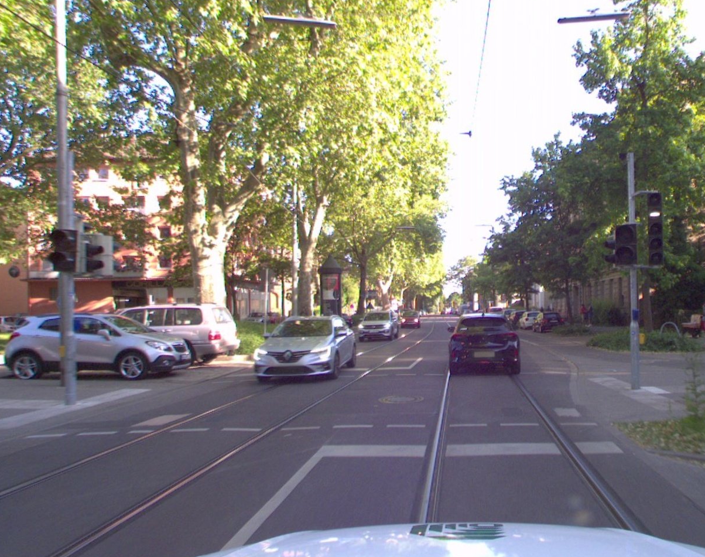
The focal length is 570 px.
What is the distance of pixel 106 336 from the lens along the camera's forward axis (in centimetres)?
1497

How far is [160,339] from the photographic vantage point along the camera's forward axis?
1511 cm

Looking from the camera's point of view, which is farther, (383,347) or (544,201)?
(544,201)

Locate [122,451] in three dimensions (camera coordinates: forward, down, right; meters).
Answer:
(6.86, 1.94, -2.50)

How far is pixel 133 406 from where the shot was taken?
10.6 m

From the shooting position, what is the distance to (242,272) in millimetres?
50216

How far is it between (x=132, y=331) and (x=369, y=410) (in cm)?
851

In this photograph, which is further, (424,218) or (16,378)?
(424,218)

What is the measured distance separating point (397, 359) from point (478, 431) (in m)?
10.5

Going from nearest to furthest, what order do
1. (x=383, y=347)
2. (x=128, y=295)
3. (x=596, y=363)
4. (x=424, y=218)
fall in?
1. (x=596, y=363)
2. (x=383, y=347)
3. (x=424, y=218)
4. (x=128, y=295)

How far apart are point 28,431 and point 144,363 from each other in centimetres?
604

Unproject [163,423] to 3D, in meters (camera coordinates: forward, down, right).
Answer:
(8.47, 2.03, -2.55)

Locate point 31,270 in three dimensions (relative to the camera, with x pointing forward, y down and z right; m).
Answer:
(58.12, -0.61, -28.52)

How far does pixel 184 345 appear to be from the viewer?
1557cm

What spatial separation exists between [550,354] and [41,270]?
5285 centimetres

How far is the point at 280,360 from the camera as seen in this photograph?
42.4ft

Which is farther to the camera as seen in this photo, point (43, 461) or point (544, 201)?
point (544, 201)

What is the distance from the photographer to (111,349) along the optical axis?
14.9 meters

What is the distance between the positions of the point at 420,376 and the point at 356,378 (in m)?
1.41

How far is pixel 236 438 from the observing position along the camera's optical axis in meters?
7.18

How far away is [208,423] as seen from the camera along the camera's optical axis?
8.28 meters

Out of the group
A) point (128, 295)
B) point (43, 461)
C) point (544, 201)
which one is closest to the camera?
point (43, 461)

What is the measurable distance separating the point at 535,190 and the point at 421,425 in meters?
27.1
